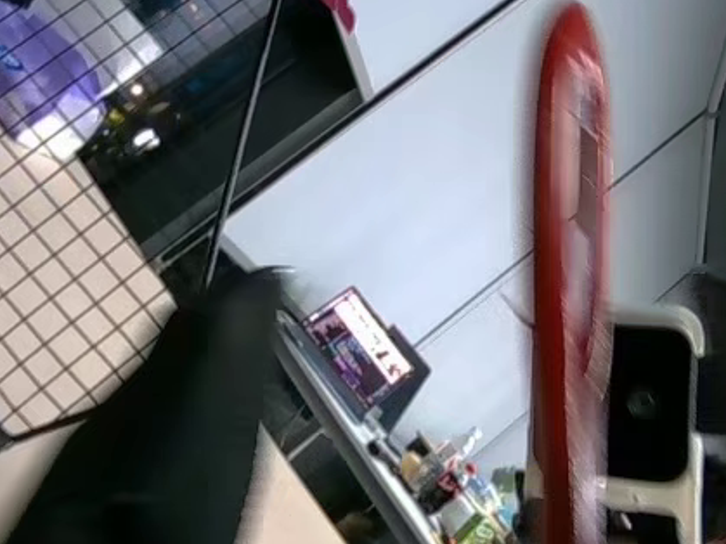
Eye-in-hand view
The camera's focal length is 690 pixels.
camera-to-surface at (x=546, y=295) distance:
7.9 centimetres
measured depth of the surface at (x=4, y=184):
50.2 centimetres
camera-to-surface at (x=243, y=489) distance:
7.9 centimetres
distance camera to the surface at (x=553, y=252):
7.9 centimetres
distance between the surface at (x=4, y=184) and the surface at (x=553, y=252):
50.7 centimetres
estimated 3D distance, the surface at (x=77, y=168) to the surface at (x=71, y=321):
32.9 centimetres
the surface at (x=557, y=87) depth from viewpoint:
8.0 centimetres
